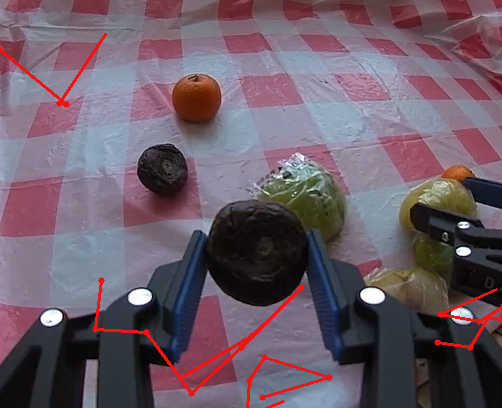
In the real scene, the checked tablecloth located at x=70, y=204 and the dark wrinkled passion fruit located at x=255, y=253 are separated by 0.171 metres, point to point.
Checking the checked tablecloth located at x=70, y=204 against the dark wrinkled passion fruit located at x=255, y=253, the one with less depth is the dark wrinkled passion fruit.
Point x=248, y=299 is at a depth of 0.111 metres.
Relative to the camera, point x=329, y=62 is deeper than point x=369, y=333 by 0.274 metres.
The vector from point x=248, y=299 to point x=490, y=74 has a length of 0.561 metres.
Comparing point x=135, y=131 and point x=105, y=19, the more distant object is point x=105, y=19.
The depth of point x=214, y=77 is 0.306 metres.
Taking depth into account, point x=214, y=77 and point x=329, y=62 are 0.147 metres apart.
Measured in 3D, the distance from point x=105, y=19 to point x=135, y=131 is 0.232 metres.
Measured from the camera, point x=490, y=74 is 0.380 metres away.
